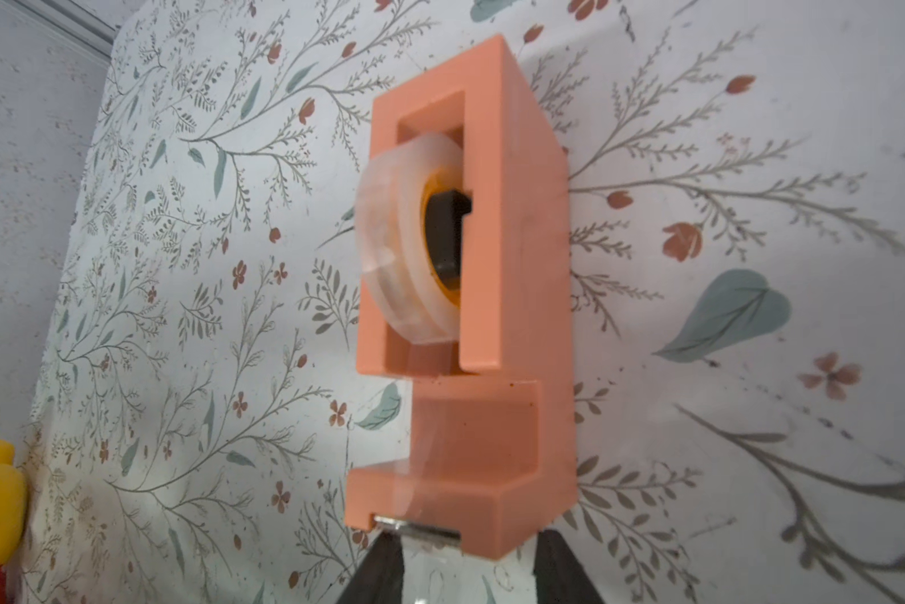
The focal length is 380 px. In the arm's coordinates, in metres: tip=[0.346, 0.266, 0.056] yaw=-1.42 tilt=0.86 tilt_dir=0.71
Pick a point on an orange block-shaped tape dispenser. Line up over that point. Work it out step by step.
Orange block-shaped tape dispenser: pixel (513, 237)
Spot straight below the gripper: (535, 524)
Gap right in the image: about 0.019 m (as if seen from straight overhead; perspective puts the point's pixel left of the landing spot)
Gap up in the image: about 0.069 m
Image right, in the arm's axes = (cos(yaw), sin(yaw)) = (cos(-1.42), sin(-1.42)) = (0.150, -0.989)
Image up, in the arm's axes = (-sin(yaw), cos(yaw)) = (0.989, 0.150)
Move = gap right * image right + gap up * image up = 0.019 * (0.150, -0.989) + 0.069 * (0.989, 0.150) = (0.071, -0.008) m
New position = tip + move = (0.346, 0.266) + (0.071, -0.008) = (0.417, 0.258) m
Distance to move = sqrt(0.071^2 + (-0.008)^2) = 0.071 m
Lined up before moving (within 0.02 m)? 0.071 >= 0.02, so no
